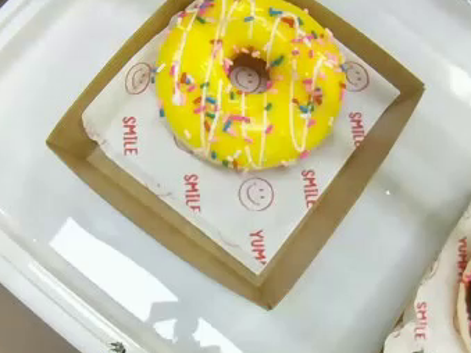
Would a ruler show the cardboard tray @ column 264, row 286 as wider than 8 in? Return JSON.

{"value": false}

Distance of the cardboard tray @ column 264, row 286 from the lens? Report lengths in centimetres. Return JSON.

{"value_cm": 23.8}

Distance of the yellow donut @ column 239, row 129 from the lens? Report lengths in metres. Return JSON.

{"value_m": 0.228}

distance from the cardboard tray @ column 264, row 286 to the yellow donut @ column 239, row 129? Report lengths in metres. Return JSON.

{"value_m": 0.074}

